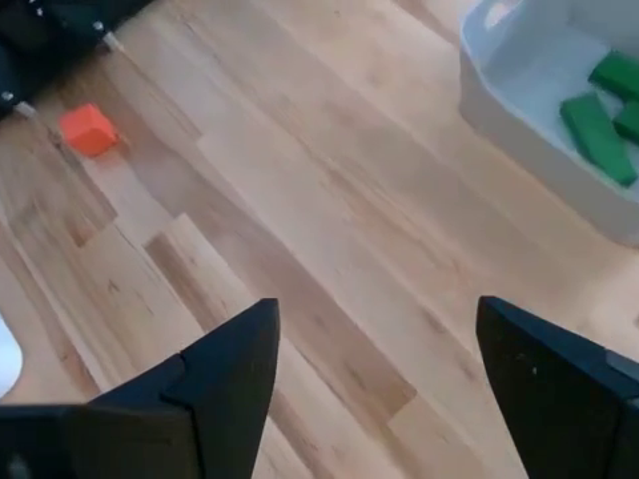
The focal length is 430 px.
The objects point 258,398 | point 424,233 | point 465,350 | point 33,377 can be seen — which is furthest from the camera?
point 33,377

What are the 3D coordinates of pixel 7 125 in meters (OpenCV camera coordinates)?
(-0.303, -0.111, 0.434)

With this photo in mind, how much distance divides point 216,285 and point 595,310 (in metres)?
0.272

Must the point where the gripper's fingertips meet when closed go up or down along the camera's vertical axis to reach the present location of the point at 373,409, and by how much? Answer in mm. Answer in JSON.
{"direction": "down", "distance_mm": 96}

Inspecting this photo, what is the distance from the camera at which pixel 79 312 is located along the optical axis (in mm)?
355

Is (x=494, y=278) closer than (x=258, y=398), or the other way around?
(x=258, y=398)

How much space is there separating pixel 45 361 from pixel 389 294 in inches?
10.71

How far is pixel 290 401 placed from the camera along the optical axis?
0.301m

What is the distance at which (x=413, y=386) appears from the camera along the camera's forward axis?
0.288 m

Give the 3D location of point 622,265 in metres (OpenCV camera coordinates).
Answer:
(0.209, 0.018, 0.286)

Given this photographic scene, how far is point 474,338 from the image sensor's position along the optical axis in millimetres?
290

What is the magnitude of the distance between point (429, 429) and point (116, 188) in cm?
31.9

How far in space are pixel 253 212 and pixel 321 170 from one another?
6.4 centimetres

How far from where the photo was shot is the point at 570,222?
0.989ft

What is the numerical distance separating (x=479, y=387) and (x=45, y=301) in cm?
34.4

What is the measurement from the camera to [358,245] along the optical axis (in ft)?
1.070

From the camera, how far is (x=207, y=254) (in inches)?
13.72

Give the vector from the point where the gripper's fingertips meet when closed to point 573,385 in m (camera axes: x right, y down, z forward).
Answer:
(0.024, 0.005, -0.042)

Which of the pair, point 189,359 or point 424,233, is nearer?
point 189,359

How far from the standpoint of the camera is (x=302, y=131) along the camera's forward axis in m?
0.367

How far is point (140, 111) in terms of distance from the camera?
0.408 meters

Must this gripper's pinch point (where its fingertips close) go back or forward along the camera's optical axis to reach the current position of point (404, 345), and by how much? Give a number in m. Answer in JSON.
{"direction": "forward", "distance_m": 0.189}

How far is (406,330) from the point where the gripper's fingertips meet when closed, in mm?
202

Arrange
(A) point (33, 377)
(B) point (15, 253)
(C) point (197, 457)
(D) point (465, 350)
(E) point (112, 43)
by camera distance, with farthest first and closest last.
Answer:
(E) point (112, 43) → (B) point (15, 253) → (A) point (33, 377) → (D) point (465, 350) → (C) point (197, 457)

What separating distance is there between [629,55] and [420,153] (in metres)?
0.179

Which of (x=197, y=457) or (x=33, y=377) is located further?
(x=33, y=377)

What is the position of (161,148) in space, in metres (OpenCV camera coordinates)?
(-0.139, -0.081, 0.390)
